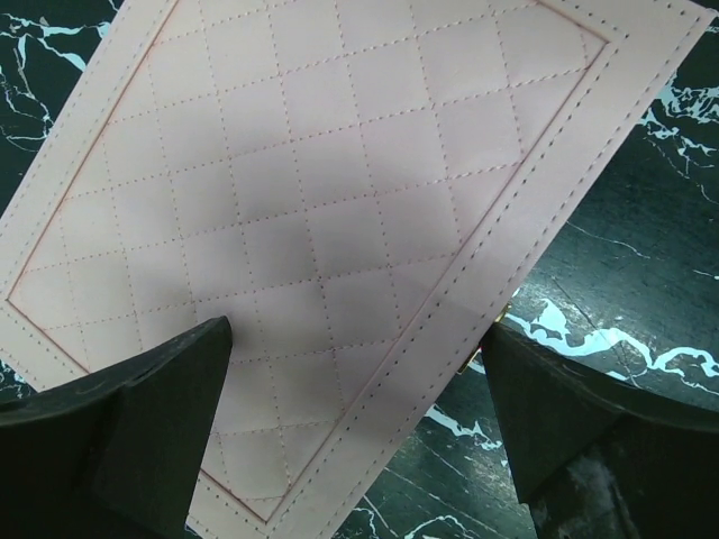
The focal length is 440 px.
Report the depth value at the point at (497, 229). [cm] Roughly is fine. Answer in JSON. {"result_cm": 14}
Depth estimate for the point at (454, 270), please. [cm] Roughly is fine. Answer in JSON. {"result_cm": 14}
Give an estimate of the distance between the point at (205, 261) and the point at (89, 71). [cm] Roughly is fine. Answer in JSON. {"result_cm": 9}
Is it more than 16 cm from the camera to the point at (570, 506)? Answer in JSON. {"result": false}
